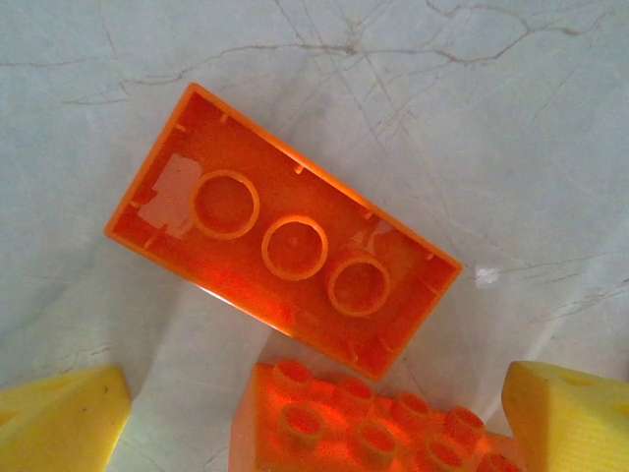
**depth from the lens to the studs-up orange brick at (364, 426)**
I'd estimate 7.8 cm.

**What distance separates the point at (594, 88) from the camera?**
8.9 cm.

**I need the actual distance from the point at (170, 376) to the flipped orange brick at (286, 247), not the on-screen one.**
It comes to 4.4 cm.

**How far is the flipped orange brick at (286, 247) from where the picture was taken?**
That's 8.0 cm.

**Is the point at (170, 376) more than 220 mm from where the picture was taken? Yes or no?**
no

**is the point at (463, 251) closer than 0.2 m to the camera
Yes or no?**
yes

